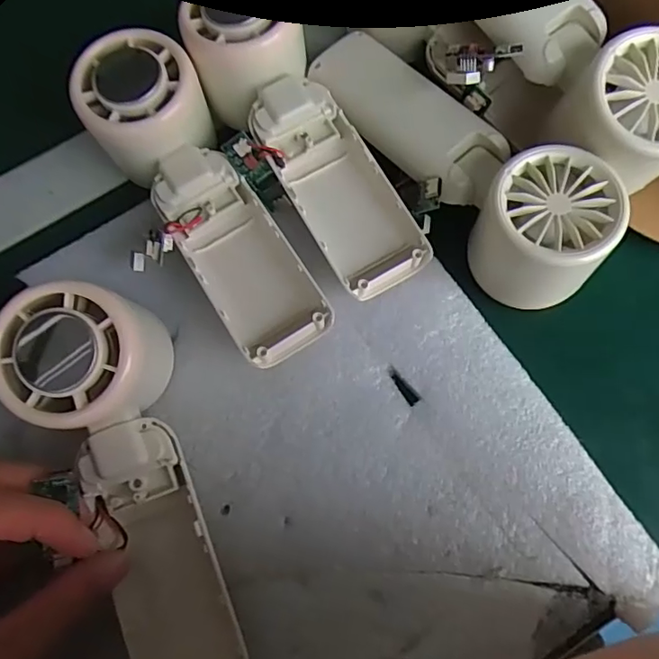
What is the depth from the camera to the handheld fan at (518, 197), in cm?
25.3
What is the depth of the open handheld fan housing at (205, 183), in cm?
25.0
